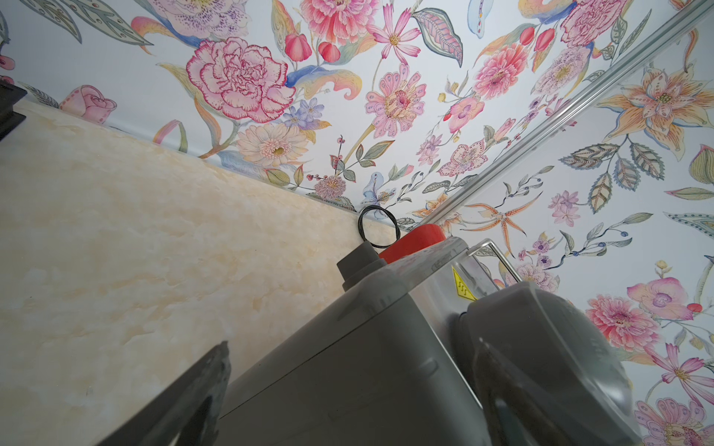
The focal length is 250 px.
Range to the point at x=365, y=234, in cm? The point at x=365, y=234 sits about 69.8 cm away.
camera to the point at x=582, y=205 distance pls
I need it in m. I'd estimate 0.682 m.
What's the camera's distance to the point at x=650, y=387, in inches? 21.4 in.
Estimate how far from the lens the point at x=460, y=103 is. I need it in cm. Its depth is about 59.6 cm.
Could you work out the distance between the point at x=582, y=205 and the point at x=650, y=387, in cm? My estimate is 40.3 cm.
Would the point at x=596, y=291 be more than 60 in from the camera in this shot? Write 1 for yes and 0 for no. 0
